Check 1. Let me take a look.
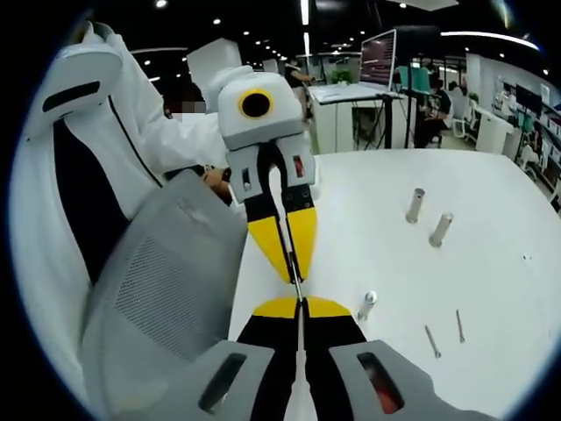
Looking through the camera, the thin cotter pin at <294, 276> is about 119 mm away.
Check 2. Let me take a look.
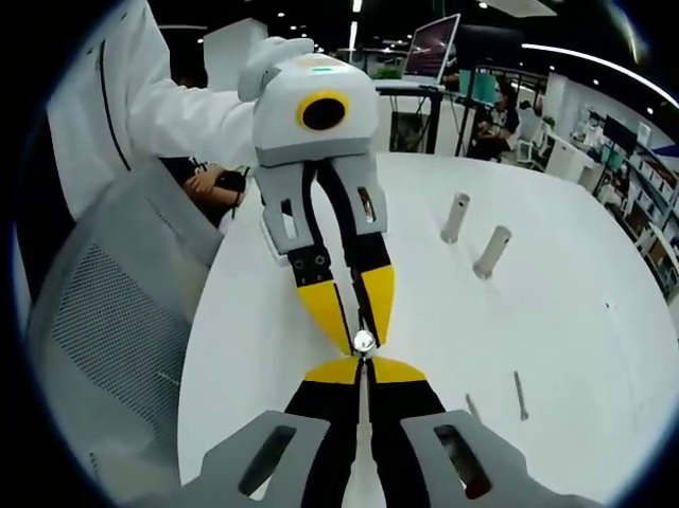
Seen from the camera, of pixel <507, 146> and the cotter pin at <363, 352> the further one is pixel <507, 146>.
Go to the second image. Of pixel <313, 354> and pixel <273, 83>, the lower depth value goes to pixel <273, 83>.
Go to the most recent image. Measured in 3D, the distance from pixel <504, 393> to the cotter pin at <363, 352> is 147 mm.
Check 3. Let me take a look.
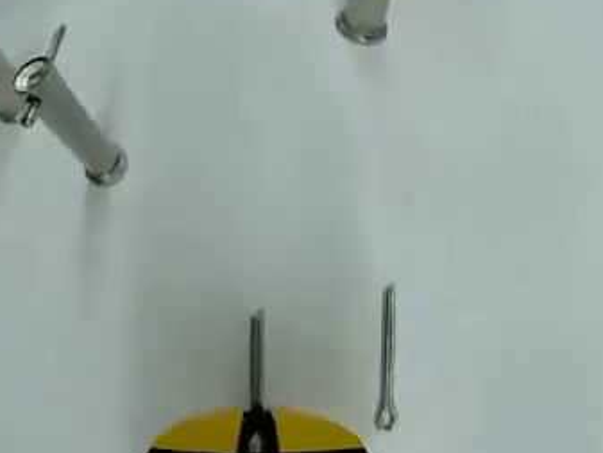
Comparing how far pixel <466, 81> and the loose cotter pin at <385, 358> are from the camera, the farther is pixel <466, 81>.
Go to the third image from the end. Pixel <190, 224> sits 264 mm from the camera.
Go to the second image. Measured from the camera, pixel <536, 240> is 285 mm away.
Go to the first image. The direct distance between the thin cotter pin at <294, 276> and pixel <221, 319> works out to 217 mm.
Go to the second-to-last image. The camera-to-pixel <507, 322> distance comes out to 193 mm.
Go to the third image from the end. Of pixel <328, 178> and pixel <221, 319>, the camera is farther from pixel <328, 178>.
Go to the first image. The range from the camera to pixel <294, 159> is 152 mm.
